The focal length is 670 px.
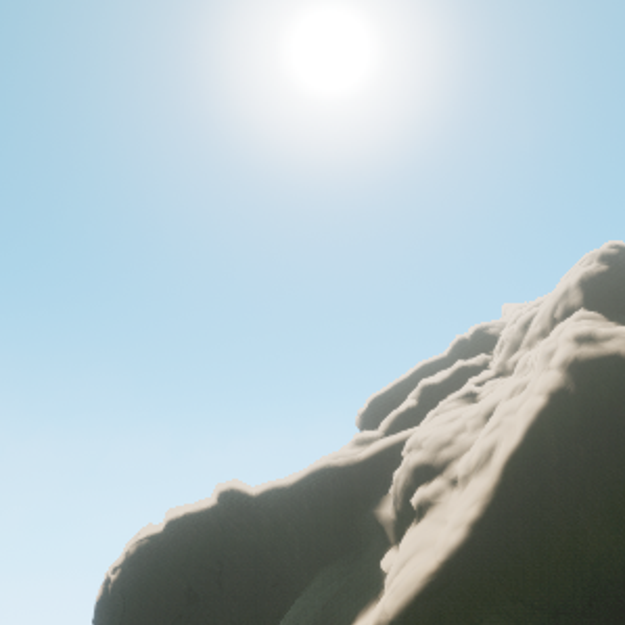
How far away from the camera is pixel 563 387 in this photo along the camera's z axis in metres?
30.2

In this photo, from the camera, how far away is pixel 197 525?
46.3 metres

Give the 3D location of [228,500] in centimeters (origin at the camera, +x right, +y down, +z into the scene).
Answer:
(-526, 1248, 4503)

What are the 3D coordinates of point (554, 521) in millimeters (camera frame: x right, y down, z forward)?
(10163, 8795, 27300)

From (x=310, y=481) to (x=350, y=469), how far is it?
2781 mm

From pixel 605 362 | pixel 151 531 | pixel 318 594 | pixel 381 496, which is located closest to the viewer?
pixel 605 362

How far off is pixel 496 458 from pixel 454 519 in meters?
3.23

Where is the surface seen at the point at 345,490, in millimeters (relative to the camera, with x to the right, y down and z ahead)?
(2220, 10981, 41199)

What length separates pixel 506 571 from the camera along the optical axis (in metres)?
26.2

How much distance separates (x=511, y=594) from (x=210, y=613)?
24.0 metres

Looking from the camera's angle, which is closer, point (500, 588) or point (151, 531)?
point (500, 588)

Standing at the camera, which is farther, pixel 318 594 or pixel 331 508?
pixel 331 508

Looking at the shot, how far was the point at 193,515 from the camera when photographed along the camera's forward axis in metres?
46.6

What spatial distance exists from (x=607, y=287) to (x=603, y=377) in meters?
13.6

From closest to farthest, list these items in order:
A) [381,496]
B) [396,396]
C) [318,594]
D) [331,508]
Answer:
[318,594] → [381,496] → [331,508] → [396,396]

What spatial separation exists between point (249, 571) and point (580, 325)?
25814 mm

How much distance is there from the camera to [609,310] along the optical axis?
38.1 meters

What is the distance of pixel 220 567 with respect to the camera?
44.4 m

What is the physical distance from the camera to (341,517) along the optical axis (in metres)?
40.6

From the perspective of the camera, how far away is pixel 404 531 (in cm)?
3431

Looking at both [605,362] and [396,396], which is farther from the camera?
[396,396]

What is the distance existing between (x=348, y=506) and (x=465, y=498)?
40.9ft

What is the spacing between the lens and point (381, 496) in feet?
126
